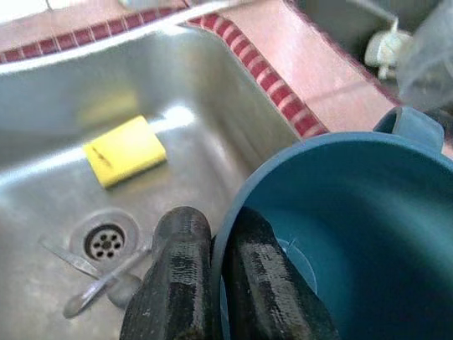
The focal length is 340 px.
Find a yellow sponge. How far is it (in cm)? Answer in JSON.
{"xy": [128, 150], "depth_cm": 44.5}
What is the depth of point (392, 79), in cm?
48.1
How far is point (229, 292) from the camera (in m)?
0.07
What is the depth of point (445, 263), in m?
0.09
